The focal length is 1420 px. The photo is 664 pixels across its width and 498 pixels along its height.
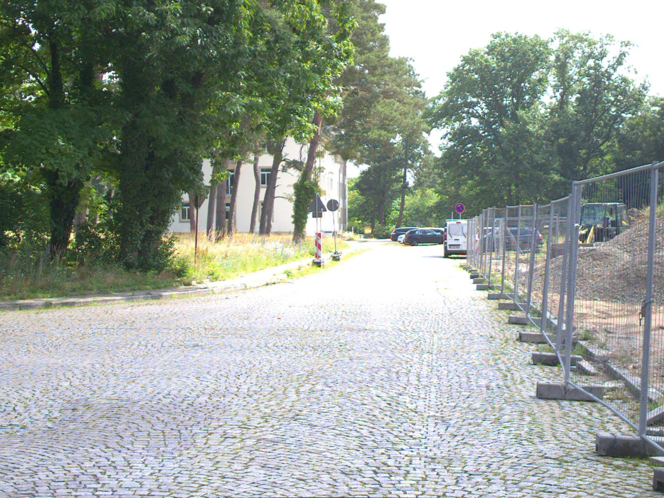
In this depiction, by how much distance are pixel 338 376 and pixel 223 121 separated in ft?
69.6

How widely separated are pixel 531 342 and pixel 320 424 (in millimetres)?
8955

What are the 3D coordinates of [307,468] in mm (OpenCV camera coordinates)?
(-154, 1362, 8875)

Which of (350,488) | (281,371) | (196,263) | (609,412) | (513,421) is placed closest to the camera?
(350,488)

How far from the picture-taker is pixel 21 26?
118 ft

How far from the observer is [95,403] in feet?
39.5

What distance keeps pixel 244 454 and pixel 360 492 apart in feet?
4.70

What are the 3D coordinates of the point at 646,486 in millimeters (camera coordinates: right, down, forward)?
(1862, 1398, 8442)

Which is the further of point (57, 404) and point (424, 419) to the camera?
point (57, 404)

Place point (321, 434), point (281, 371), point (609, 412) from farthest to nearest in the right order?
point (281, 371) > point (609, 412) > point (321, 434)

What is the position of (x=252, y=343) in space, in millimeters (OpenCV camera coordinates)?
(-1025, 1199, 18212)

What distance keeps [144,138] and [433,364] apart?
21.8 m

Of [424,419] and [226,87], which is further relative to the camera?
[226,87]

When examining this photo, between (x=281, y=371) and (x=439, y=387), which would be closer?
(x=439, y=387)

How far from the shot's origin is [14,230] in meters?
35.0

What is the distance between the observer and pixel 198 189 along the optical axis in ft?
122

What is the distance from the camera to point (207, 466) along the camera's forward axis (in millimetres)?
8841

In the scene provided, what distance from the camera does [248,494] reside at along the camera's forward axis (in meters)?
7.96

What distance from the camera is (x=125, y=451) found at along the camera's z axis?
9.51 m

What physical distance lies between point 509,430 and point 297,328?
10.1 m

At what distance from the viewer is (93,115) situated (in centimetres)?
3468

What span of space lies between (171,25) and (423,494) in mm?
23610

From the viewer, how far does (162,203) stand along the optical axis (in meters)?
37.3
